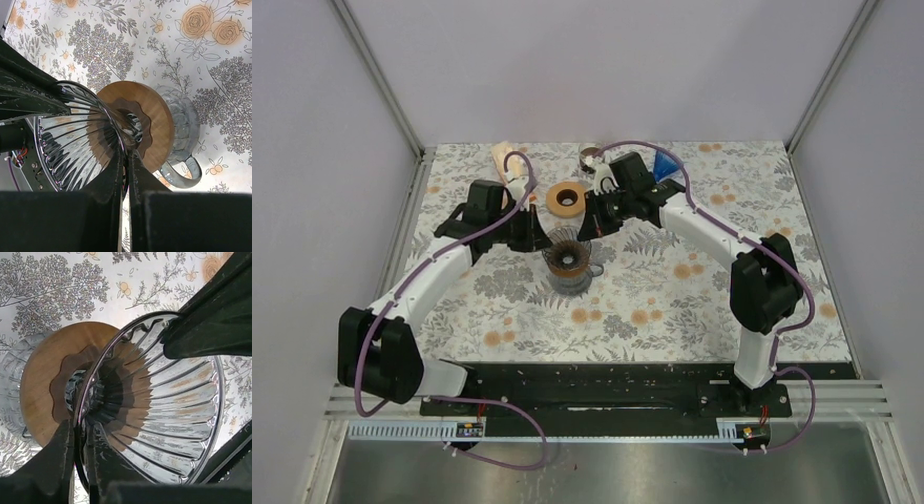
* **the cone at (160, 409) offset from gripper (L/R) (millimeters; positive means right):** 51
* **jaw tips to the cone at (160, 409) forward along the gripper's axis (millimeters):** 35
